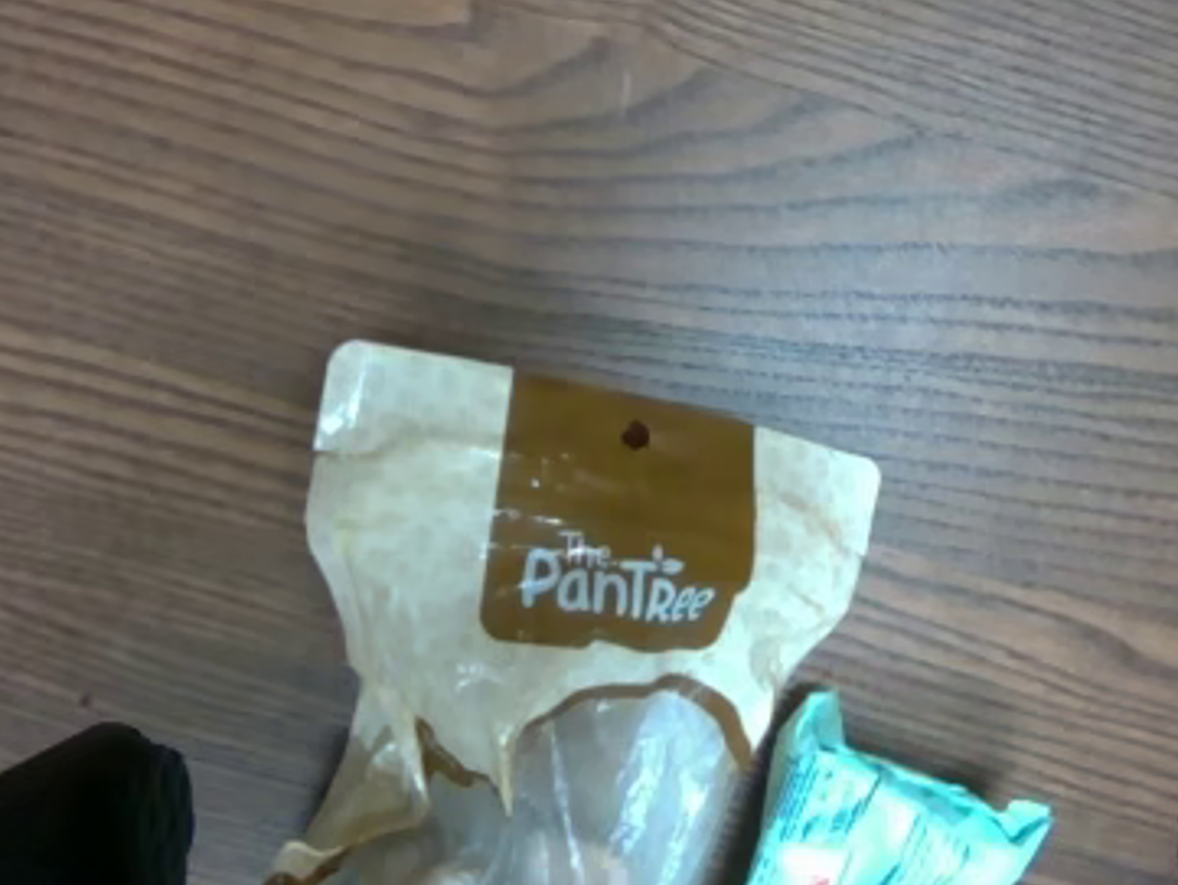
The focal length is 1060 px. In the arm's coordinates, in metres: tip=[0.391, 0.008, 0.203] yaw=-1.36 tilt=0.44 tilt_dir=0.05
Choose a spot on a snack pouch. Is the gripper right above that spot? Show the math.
Snack pouch: pixel (589, 543)
Spot straight below the gripper: (622, 543)
Gap right in the image ≈ -0.008 m
Gap up in the image ≈ 0.001 m
Image right, in the arm's axes = (cos(yaw), sin(yaw)) = (cos(-1.36), sin(-1.36)) = (0.209, -0.978)
Image up, in the arm's axes = (-sin(yaw), cos(yaw)) = (0.978, 0.209)
Move = gap right · image right + gap up · image up = -0.008 · (0.209, -0.978) + 0.001 · (0.978, 0.209) = (-0.001, 0.008) m
Goal = tip + move = (0.391, 0.008) + (-0.001, 0.008) = (0.390, 0.016) m
Length of the move = √((-0.001)² + 0.008²) = 0.008 m
Lined up (within 0.02 m)? 0.008 < 0.02, so yes
